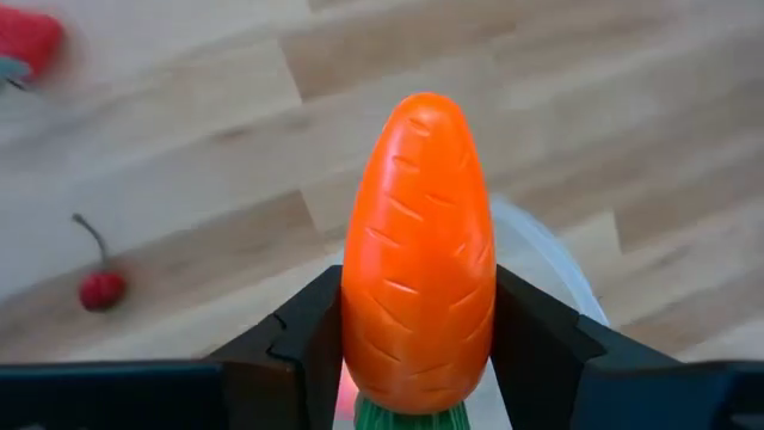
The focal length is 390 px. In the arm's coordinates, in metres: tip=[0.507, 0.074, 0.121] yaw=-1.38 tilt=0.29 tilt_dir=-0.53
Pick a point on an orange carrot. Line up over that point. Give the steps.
Orange carrot: at (418, 300)
Going straight down, the gripper lands at: (420, 286)
Gap right in the image ≈ -0.009 m
Gap up in the image ≈ 0.006 m (measured parallel to the ground, though from here the point appears below the landing spot)
Image right, in the arm's axes = (cos(yaw), sin(yaw)) = (cos(-1.38), sin(-1.38)) = (0.190, -0.982)
Image up, in the arm's axes = (-sin(yaw), cos(yaw)) = (0.982, 0.190)
Move = gap right × image right + gap up × image up = -0.009 × (0.190, -0.982) + 0.006 × (0.982, 0.190) = (0.004, 0.010) m
Target = tip + move = (0.507, 0.074) + (0.004, 0.010) = (0.511, 0.084) m
Length of the move = √(0.004² + 0.010²) = 0.011 m
Lined up already (within 0.02 m)? 0.011 < 0.02, so yes
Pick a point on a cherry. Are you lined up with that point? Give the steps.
Cherry: at (102, 287)
Going straight down, the gripper lands at: (420, 286)
Gap right in the image ≈ -0.140 m
Gap up in the image ≈ -0.029 m
Image right, in the arm's axes = (cos(yaw), sin(yaw)) = (cos(-1.38), sin(-1.38)) = (0.190, -0.982)
Image up, in the arm's axes = (-sin(yaw), cos(yaw)) = (0.982, 0.190)
Move = gap right × image right + gap up × image up = -0.140 × (0.190, -0.982) + (-0.029) × (0.982, 0.190) = (-0.055, 0.132) m
Target = tip + move = (0.507, 0.074) + (-0.055, 0.132) = (0.452, 0.206) m
Length of the move = √((-0.055)² + 0.132²) = 0.143 m
Lined up (within 0.02 m)? 0.143 ≥ 0.02, so no
